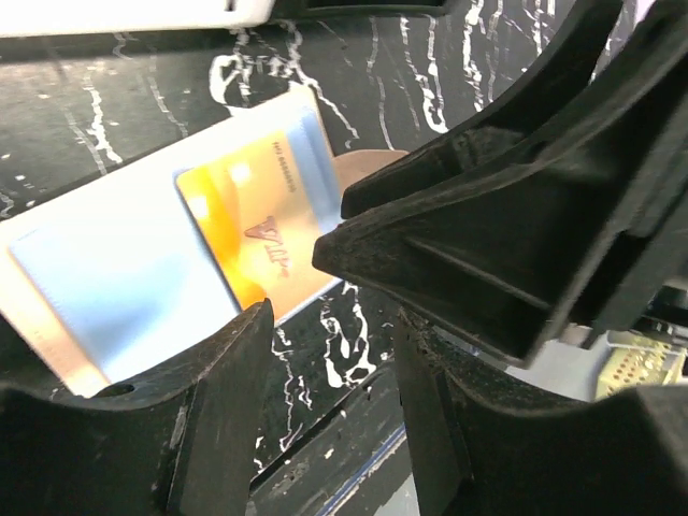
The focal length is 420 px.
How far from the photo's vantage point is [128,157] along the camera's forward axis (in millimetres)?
165

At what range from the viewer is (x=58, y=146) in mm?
149

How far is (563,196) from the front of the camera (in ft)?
0.378

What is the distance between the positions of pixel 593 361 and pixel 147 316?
711mm

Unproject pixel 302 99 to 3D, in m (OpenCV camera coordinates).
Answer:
(-0.017, -0.081, 0.211)

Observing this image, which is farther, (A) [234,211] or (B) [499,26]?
(B) [499,26]

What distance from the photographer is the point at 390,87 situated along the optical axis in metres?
0.251

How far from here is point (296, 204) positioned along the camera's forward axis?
0.702 feet

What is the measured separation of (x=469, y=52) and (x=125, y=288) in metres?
0.269

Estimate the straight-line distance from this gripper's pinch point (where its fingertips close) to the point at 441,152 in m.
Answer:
0.077

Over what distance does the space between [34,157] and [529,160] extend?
0.160m

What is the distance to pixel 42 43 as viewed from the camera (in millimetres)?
140

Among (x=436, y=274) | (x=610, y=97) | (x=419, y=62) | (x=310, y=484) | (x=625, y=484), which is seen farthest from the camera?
(x=310, y=484)

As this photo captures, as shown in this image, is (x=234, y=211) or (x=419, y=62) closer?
(x=234, y=211)

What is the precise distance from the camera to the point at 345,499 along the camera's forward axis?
12.11 inches

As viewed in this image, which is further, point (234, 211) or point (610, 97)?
point (234, 211)

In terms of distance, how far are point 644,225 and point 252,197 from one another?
14.9 centimetres

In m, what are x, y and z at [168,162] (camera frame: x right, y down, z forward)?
(-0.070, -0.041, 0.175)

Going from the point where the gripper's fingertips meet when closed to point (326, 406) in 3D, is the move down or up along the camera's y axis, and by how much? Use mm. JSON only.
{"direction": "down", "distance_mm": 76}

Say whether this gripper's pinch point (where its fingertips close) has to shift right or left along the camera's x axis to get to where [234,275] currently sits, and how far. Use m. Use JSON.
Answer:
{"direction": "left", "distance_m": 0.045}

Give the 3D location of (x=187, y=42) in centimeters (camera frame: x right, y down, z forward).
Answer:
(-6.1, -8.9, 17.0)

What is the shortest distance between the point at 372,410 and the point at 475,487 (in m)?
0.257

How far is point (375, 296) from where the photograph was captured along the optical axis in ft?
0.926

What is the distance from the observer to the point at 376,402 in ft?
1.023

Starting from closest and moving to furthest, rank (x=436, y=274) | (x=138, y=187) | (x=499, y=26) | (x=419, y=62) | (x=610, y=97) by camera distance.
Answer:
1. (x=610, y=97)
2. (x=436, y=274)
3. (x=138, y=187)
4. (x=419, y=62)
5. (x=499, y=26)

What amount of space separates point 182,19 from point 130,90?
0.038 metres

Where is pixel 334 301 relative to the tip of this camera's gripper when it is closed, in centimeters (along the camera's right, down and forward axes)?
(0.1, 0.6, 10.8)
